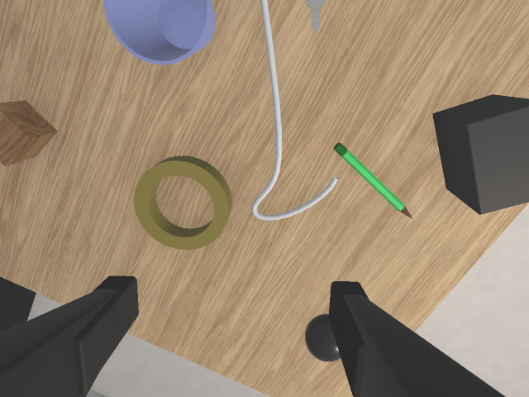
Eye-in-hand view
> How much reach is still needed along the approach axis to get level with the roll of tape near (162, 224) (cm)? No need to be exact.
29 cm or so.
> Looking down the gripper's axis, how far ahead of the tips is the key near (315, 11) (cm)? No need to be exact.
Something like 25 cm.
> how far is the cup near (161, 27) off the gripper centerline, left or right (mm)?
It's 95 mm left.
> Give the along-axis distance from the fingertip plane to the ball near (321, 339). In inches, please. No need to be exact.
The ball near (321, 339): 10 in.
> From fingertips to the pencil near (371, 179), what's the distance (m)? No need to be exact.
I'd put it at 0.29 m.
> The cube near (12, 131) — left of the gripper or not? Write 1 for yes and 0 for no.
1
